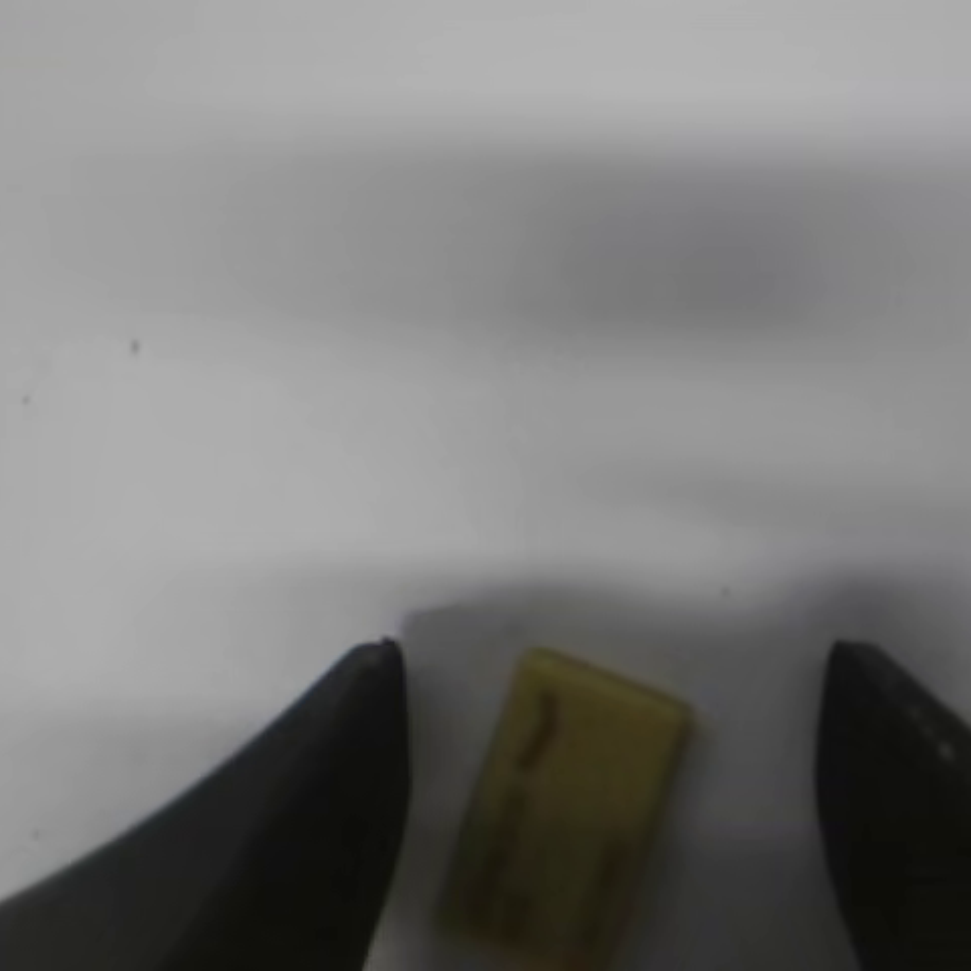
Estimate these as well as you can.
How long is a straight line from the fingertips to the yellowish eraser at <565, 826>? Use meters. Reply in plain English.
From the fingertips, the distance to the yellowish eraser at <565, 826> comes to 0.014 m.
